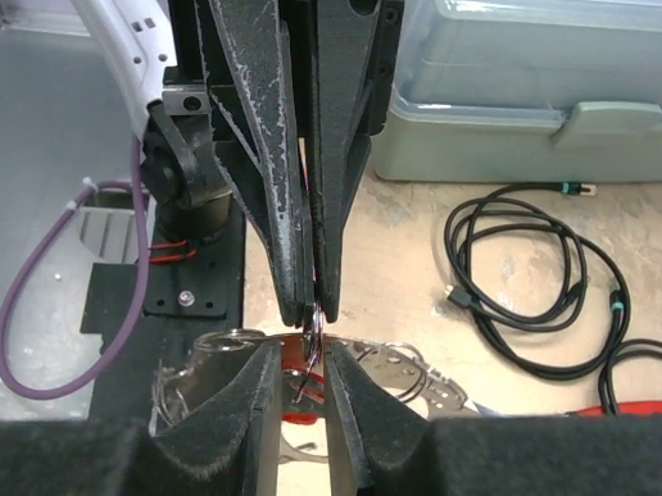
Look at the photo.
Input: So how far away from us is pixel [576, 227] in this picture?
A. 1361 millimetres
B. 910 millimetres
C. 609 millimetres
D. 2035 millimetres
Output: C
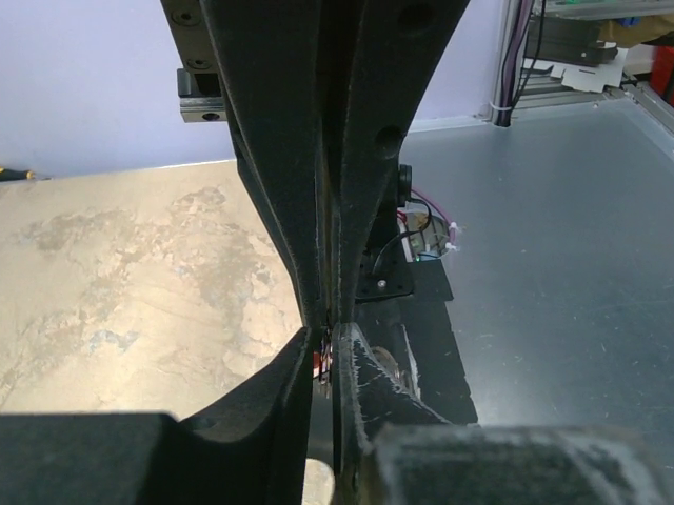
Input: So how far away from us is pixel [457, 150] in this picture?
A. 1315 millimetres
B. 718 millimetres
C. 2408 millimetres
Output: B
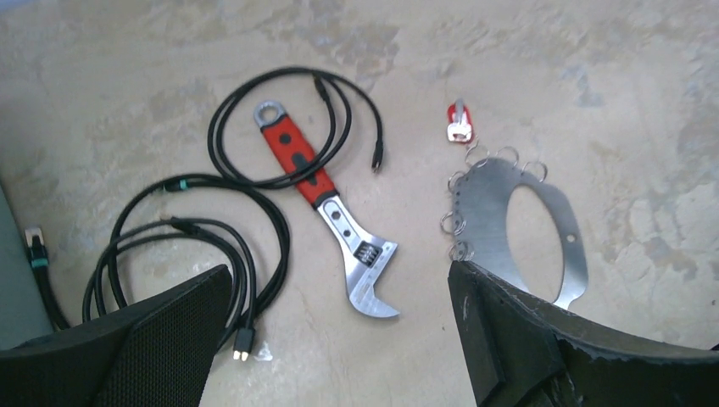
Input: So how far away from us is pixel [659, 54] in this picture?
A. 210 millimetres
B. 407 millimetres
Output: B
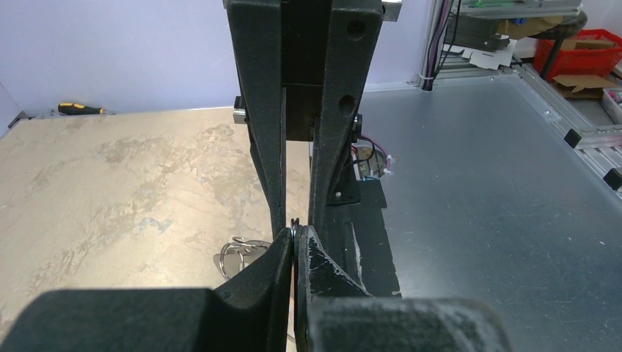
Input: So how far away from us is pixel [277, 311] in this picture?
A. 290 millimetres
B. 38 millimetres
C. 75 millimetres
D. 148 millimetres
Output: C
